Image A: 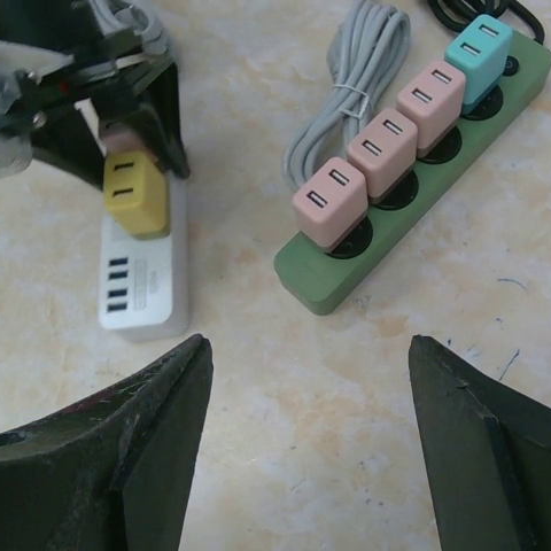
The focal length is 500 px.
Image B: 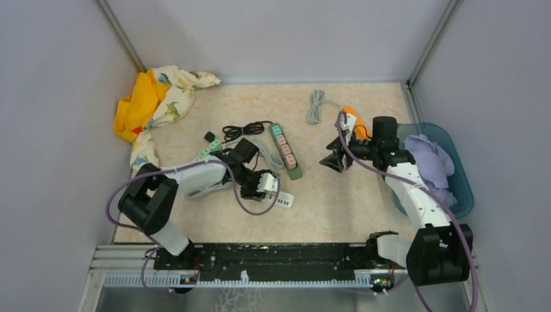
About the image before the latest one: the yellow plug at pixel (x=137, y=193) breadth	4.0 cm
